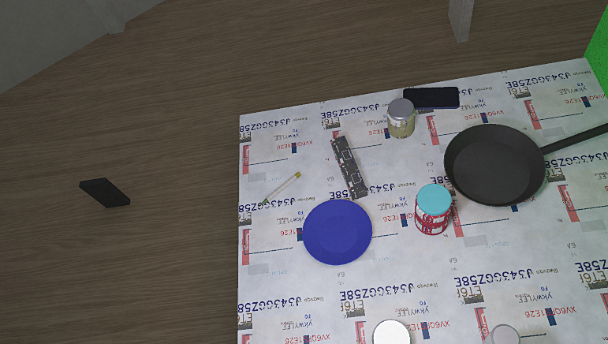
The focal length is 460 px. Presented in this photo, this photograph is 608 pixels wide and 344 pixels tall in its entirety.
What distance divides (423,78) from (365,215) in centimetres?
159.6

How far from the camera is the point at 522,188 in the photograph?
1139 mm

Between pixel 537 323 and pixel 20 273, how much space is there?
242.3 cm

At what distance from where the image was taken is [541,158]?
1129 millimetres

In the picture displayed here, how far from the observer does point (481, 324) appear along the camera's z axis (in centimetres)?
100.9

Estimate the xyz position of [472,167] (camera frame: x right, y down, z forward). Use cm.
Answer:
(43.8, -1.1, 119.1)

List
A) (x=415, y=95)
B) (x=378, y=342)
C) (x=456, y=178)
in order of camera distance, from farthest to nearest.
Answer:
(x=415, y=95) → (x=456, y=178) → (x=378, y=342)

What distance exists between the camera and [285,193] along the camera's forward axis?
1.261m

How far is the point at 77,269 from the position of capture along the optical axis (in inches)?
92.57

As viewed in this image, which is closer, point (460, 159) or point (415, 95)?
point (460, 159)

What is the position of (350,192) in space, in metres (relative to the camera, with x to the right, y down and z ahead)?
(0.120, 0.052, 1.186)

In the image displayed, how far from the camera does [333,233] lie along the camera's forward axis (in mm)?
1174

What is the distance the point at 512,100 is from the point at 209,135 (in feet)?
5.739

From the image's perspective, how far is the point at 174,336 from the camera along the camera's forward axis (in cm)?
209.0

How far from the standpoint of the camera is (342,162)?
1.234 m

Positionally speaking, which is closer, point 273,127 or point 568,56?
point 273,127

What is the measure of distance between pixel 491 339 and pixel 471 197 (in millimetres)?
382

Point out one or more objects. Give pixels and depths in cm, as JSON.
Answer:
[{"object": "pan", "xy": [501, 162], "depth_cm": 118.3}, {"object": "can", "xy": [501, 341], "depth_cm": 86.5}, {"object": "jar", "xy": [433, 209], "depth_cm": 102.3}, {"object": "plate", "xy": [337, 232], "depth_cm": 117.4}]
